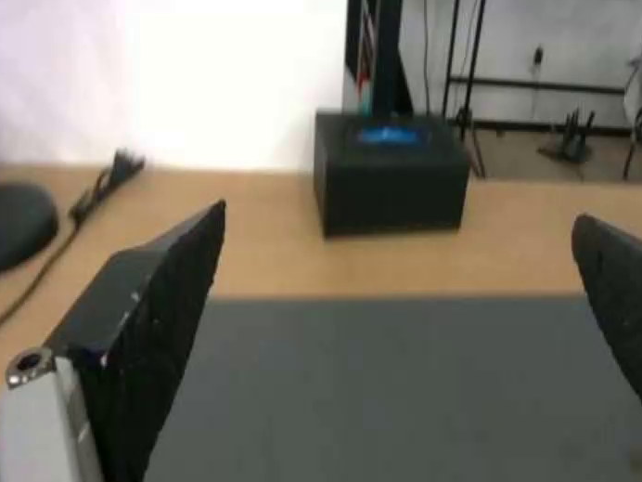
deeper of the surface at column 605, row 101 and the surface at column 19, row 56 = The surface at column 605, row 101.
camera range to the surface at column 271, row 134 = 0.729 metres.
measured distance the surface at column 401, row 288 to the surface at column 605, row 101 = 3.310 metres.
